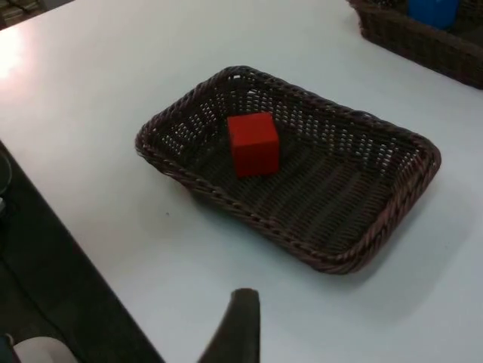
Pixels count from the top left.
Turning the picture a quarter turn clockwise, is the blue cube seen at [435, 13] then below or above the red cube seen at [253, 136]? below
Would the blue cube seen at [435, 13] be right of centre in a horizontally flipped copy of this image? no
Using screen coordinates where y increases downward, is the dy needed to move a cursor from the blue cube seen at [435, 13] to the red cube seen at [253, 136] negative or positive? positive
